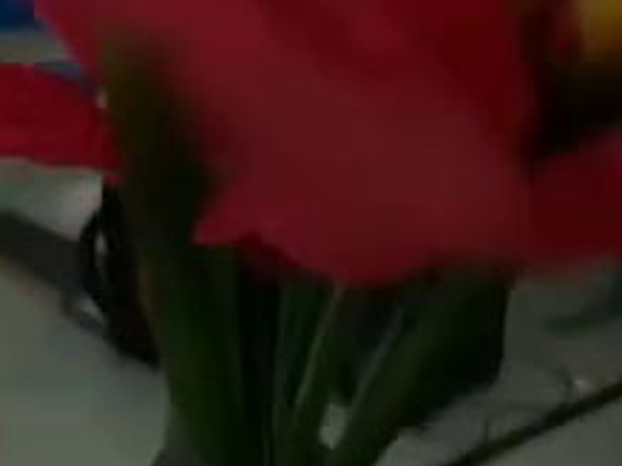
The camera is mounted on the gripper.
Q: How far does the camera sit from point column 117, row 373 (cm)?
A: Roughly 282.9cm.
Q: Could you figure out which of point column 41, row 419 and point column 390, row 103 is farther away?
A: Point column 41, row 419 is further.
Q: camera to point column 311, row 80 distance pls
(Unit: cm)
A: That's 6.5cm.
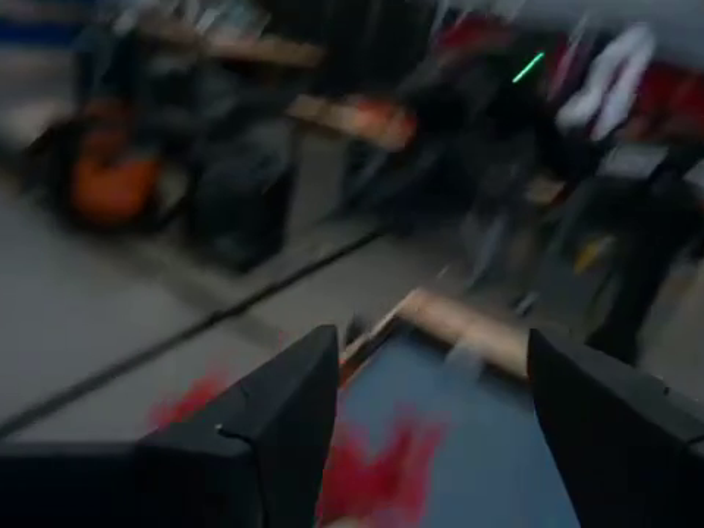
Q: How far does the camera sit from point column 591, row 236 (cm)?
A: Roughly 273.6cm.
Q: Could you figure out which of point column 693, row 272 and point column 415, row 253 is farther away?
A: Point column 693, row 272 is further.
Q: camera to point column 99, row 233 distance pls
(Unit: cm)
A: That's 272.1cm.
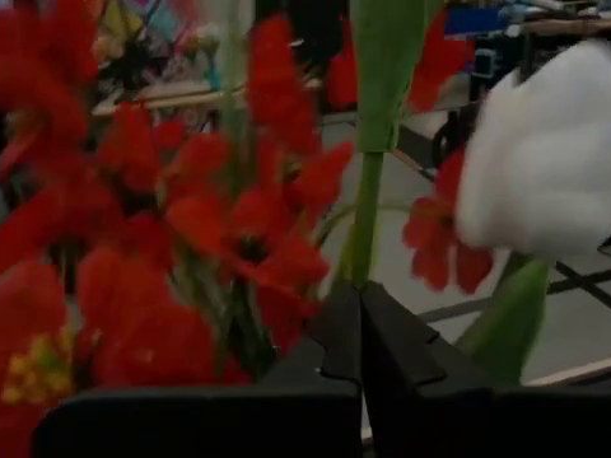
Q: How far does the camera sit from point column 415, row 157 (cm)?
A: Roughly 351.9cm.
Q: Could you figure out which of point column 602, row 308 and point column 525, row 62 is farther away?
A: Point column 525, row 62 is further.
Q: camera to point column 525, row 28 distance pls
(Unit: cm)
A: That's 327.5cm.
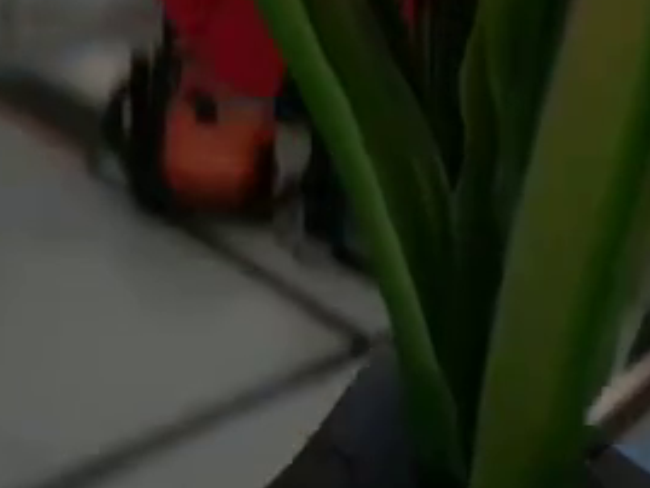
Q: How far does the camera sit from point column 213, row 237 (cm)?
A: Roughly 280.3cm.
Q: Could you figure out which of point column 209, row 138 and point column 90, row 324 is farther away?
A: Point column 209, row 138 is further.
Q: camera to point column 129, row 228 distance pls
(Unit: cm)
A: That's 280.8cm.
